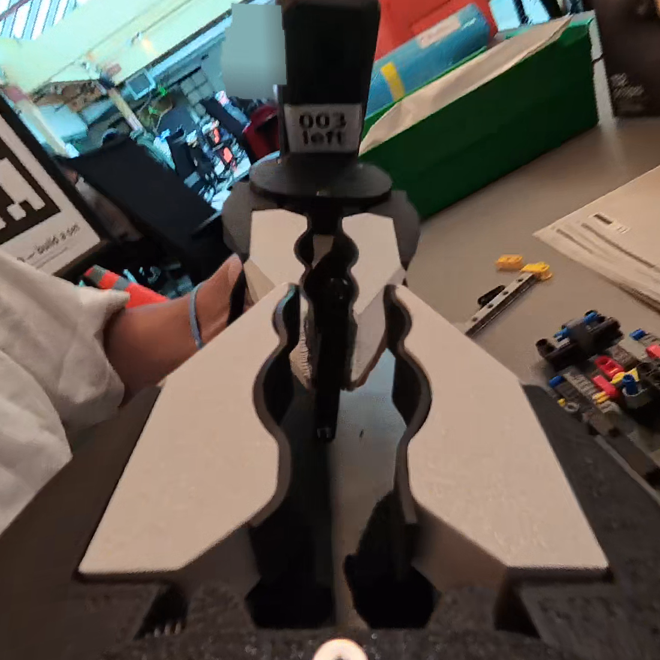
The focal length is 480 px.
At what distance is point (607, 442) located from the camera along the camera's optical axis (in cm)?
21.5

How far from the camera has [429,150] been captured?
51.0 cm

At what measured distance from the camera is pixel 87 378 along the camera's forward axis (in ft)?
1.353

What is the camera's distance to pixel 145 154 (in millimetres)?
1641

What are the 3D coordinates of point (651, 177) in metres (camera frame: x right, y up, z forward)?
(0.260, 0.124, 0.381)

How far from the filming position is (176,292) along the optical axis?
3.158 meters

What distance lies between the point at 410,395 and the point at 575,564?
0.046 meters

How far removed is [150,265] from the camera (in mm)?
2863

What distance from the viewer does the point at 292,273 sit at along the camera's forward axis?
18.4 cm

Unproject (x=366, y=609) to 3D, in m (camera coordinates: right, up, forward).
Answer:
(0.017, -0.127, 0.217)

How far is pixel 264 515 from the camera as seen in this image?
70mm

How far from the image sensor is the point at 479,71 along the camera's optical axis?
0.494 meters

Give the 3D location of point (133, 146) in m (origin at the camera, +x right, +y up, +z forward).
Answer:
(-0.634, 0.596, 1.608)

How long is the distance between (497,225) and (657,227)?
14.8cm
